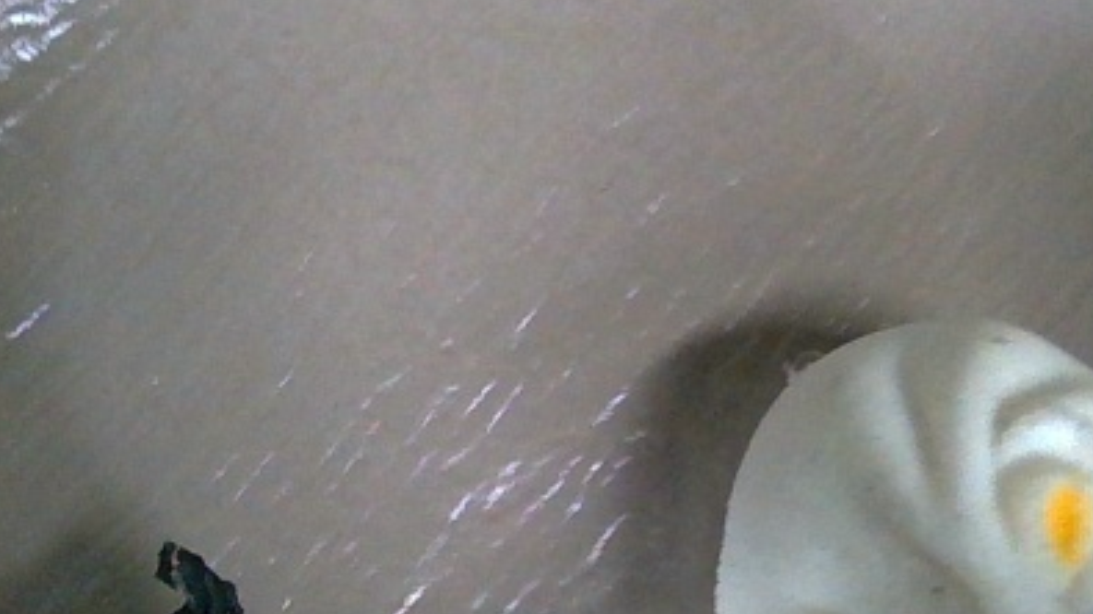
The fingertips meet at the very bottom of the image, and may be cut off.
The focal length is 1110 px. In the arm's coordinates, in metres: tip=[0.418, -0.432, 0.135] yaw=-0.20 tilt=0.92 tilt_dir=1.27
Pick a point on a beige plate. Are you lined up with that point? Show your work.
Beige plate: pixel (341, 156)
Spot straight below the gripper: (697, 605)
Error right in the image ≈ -0.038 m
Error up in the image ≈ 0.047 m
Image right, in the arm's axes = (cos(yaw), sin(yaw)) = (cos(-0.20), sin(-0.20)) = (0.980, -0.199)
Image up, in the arm's axes = (-sin(yaw), cos(yaw)) = (0.199, 0.980)
Move = error right × image right + error up × image up = -0.038 × (0.980, -0.199) + 0.047 × (0.199, 0.980) = (-0.028, 0.054) m
Target = tip + move = (0.418, -0.432) + (-0.028, 0.054) = (0.390, -0.378) m
Length of the move = √((-0.028)² + 0.054²) = 0.061 m
Lined up (within 0.02 m)? 0.061 ≥ 0.02, so no
